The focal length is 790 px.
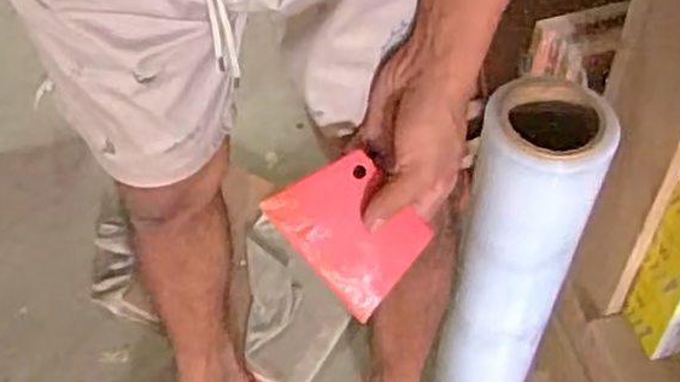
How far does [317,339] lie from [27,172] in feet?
1.982

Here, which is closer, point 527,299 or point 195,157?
point 195,157

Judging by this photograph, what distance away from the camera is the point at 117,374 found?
43.04 inches

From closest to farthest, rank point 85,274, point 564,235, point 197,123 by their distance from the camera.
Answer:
point 197,123 → point 564,235 → point 85,274

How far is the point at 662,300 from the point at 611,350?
9.7 cm

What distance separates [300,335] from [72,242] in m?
0.407

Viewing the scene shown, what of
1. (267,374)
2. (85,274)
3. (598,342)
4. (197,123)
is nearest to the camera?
(197,123)

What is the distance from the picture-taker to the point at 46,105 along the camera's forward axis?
143.1 cm

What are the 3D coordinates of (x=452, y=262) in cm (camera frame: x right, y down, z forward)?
(11.0, 6.9, 77.4)

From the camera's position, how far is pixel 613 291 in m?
0.878

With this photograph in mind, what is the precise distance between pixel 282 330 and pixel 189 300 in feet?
0.896

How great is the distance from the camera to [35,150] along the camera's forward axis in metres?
1.376

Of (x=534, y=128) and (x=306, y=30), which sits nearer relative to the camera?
(x=306, y=30)

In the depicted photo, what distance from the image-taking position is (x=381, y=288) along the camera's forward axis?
1.873ft

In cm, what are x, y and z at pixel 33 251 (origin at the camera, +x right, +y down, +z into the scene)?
(-47.2, 9.3, 123.5)

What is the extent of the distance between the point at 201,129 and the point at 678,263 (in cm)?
46.9

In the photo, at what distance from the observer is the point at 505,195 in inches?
28.03

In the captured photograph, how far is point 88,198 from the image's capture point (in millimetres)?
1303

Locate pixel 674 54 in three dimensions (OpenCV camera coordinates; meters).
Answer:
(0.278, -0.113, 0.653)

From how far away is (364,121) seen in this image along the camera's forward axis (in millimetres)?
585

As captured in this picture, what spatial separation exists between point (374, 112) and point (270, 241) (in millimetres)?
641

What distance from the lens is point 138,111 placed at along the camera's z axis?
2.019ft

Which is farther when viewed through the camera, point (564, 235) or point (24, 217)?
point (24, 217)
